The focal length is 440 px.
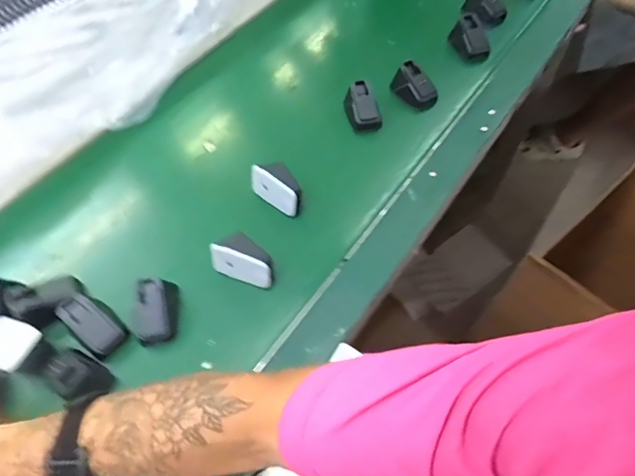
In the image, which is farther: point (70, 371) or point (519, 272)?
point (519, 272)

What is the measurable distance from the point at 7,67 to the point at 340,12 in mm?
722

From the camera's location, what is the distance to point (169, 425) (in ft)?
0.981

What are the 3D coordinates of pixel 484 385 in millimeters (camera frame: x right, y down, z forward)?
(86, 76, 227)

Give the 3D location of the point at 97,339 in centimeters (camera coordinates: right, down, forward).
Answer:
(-22.4, 10.3, 45.0)

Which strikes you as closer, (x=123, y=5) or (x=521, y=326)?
(x=123, y=5)

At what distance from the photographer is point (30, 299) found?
460 millimetres

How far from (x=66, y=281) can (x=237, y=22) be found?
477 millimetres

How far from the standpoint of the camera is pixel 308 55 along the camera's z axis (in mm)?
1211

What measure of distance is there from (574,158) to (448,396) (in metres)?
1.450

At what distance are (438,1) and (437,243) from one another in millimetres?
662

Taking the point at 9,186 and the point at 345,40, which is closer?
the point at 9,186

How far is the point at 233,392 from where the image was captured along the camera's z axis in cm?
30.1

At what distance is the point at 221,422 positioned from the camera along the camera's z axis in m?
0.294

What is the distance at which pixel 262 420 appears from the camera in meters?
0.291

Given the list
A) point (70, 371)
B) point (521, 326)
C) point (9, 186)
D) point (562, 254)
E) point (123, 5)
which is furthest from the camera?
point (562, 254)

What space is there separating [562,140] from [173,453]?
1547 mm

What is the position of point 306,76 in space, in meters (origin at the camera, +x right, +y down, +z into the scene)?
(-0.031, -0.462, 1.264)

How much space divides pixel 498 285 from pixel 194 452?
0.924 meters

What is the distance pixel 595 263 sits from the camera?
104.3 centimetres

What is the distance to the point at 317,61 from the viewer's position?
3.941 ft

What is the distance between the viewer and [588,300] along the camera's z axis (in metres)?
0.643

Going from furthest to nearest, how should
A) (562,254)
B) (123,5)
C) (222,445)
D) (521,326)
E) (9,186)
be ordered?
(562,254)
(521,326)
(123,5)
(9,186)
(222,445)
